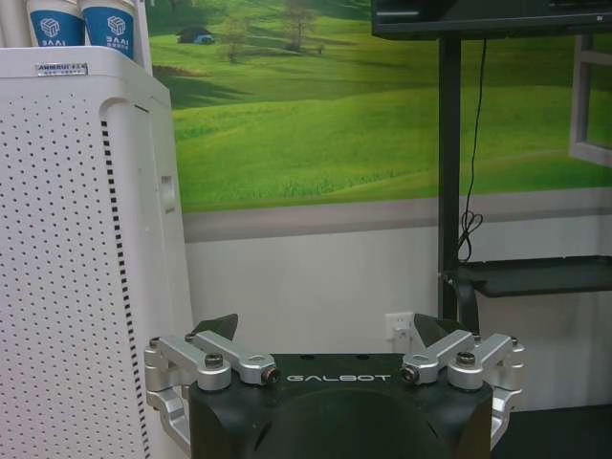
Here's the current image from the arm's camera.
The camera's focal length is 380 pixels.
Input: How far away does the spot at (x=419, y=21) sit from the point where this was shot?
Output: I'd estimate 31.1 inches.
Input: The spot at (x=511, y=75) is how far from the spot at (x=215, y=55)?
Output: roughly 32.4 inches
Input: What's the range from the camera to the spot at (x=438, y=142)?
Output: 42.3 inches from the camera.
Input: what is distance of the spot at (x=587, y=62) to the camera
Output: 41.9 inches.
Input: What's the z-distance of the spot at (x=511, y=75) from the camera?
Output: Maybe 41.5 inches.
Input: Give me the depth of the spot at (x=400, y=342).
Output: The camera is 44.6 inches from the spot at (x=400, y=342).
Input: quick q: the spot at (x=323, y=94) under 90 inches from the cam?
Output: Yes
